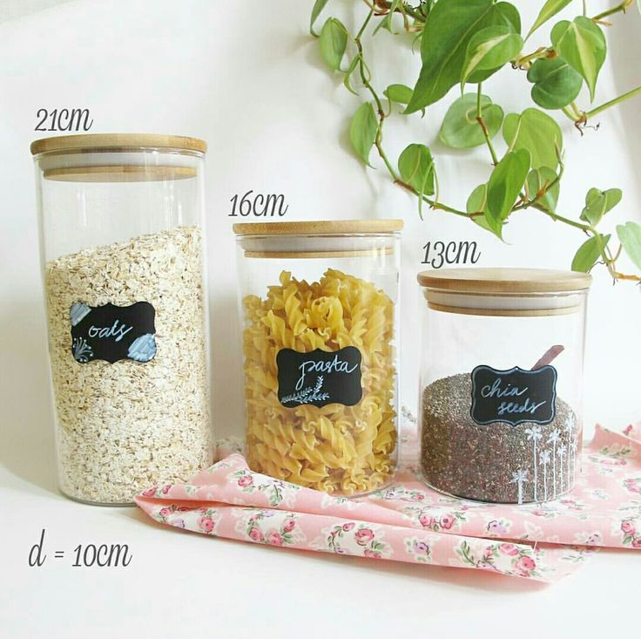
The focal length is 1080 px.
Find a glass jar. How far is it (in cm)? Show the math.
Position in the image: (125, 309)
Edge pixels: (118, 134), (131, 500)
Size in the image = √((131 - 118)² + (500 - 134)²) = 366 px
Actual size ≈ 21.5 cm
Distance from the camera = focal length · actual size / size in the image = 1080 · 21.5 / 366 = 63.4 cm
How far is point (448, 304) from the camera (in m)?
0.637
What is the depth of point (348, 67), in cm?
73.2
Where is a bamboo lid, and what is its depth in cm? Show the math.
Position in the image: (116, 142)
Edge pixels: (32, 144), (205, 142)
Size in the image = √((205 - 32)² + (144 - 142)²) = 173 px
Actual size ≈ 9.8 cm
Distance from the camera = focal length · actual size / size in the image = 1080 · 9.8 / 173 = 61.2 cm
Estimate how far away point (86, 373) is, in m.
0.630
